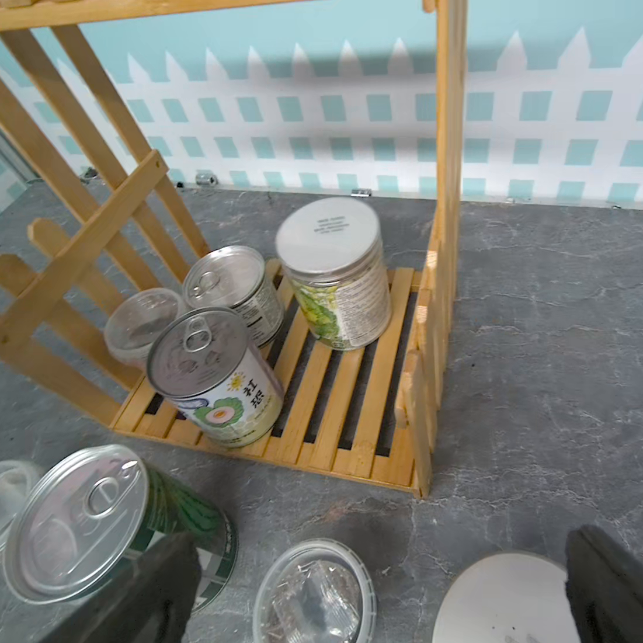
1. Q: distance between the white-lidded jar at <327, 239> and the green can at <105, 504>, in centimeters? Leave out the unit.
21.6
2. Could you tell me whether the white-lidded jar at <327, 239> would fit into a gap 10 cm wide? (yes/no)
yes
3. How far does the white-lidded jar at <327, 239> lie from the point of view of this shot, in centimeters? Leave out the unit.
31.2
